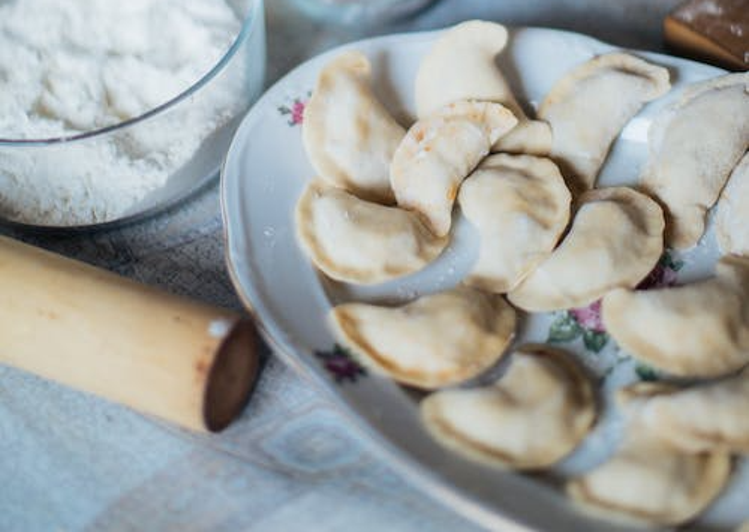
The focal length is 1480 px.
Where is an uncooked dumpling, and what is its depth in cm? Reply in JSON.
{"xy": [429, 336], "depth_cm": 60.2}
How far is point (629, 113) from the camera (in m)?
0.69
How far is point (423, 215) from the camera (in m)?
0.65
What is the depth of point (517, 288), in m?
0.63
